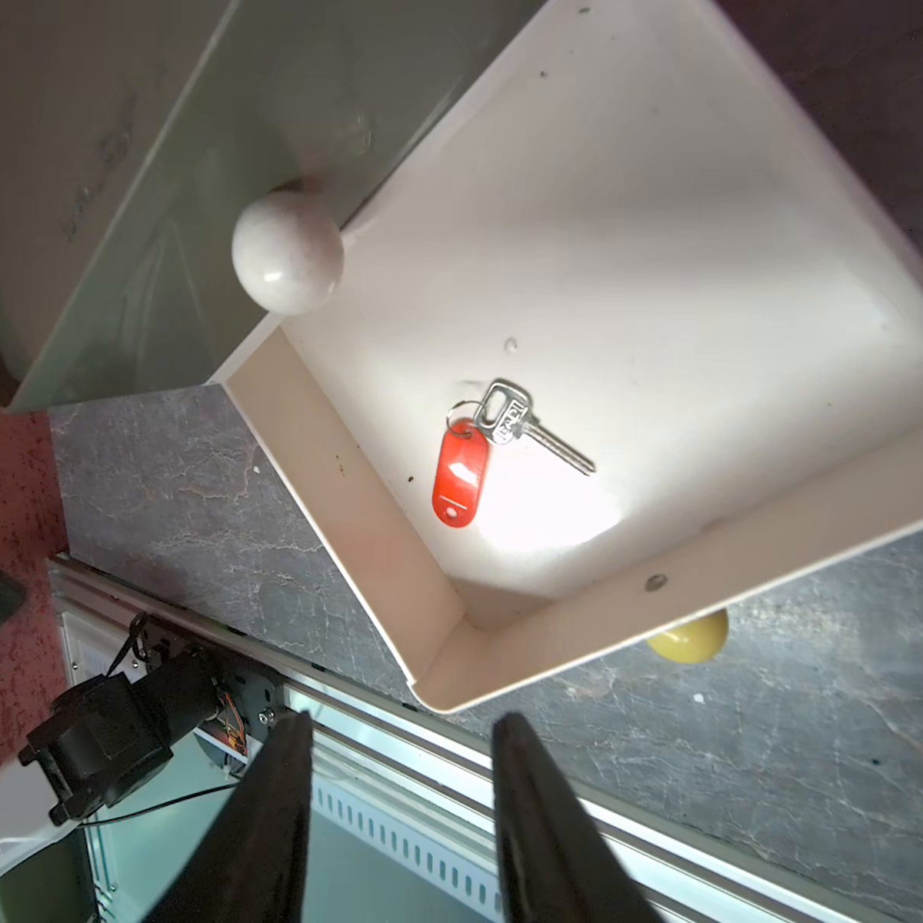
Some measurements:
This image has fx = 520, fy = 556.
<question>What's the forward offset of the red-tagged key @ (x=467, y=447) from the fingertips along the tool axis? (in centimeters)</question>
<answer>14.6 centimeters.</answer>
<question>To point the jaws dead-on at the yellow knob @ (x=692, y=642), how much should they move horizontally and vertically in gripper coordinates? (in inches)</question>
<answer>Right by 3.9 inches and down by 1.7 inches.</answer>
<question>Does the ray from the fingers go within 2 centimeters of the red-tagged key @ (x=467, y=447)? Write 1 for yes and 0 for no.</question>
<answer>0</answer>
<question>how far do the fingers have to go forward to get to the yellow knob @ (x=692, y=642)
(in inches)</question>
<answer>2.6 inches.</answer>
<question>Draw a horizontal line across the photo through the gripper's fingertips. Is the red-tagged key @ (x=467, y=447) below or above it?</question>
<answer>Above.</answer>
